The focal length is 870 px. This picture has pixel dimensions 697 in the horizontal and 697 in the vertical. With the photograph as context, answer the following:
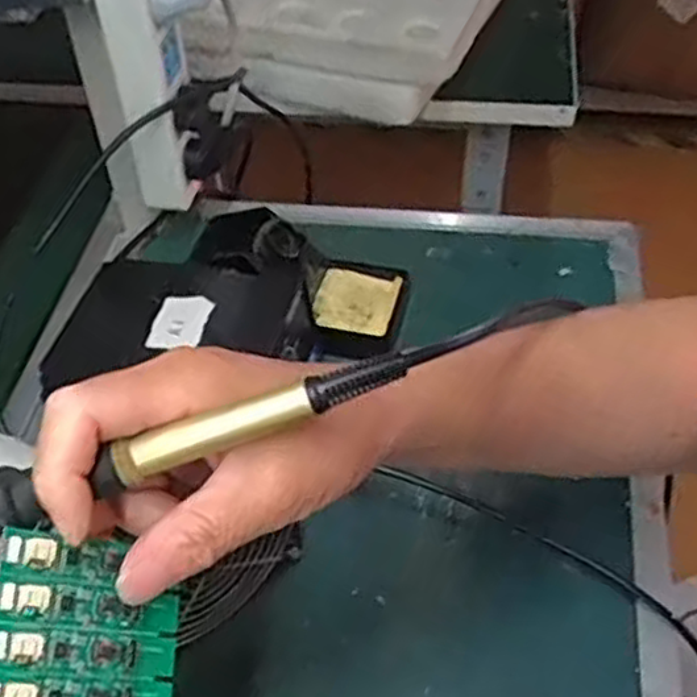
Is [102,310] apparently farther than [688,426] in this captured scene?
Yes

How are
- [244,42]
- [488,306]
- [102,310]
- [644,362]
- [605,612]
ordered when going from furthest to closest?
[244,42], [488,306], [102,310], [605,612], [644,362]

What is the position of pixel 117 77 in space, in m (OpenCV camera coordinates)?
(-0.155, -0.182, 0.579)

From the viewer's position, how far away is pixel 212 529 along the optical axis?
0.889ft

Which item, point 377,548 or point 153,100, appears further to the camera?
point 153,100

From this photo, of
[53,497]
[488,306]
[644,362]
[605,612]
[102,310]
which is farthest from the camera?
[488,306]

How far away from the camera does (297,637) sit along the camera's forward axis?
1.552ft

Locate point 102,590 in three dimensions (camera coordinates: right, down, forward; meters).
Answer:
(-0.079, 0.078, 0.273)

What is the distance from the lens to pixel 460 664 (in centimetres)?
46.5

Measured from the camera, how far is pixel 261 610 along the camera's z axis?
0.481 m

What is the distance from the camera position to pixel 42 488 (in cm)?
25.3

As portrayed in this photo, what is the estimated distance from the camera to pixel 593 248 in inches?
26.33

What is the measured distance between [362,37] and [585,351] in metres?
0.479

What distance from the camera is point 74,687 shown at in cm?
26.0

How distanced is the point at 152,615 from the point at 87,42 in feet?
1.377

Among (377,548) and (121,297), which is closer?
(377,548)

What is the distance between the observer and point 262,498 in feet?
0.896

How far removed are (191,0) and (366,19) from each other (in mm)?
246

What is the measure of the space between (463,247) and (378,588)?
296 mm

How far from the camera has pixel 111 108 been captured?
60.4cm

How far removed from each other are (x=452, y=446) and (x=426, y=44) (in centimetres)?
51.1

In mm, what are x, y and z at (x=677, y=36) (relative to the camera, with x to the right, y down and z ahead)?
(699, -665, 1917)

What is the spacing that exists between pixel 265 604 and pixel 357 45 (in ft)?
1.617
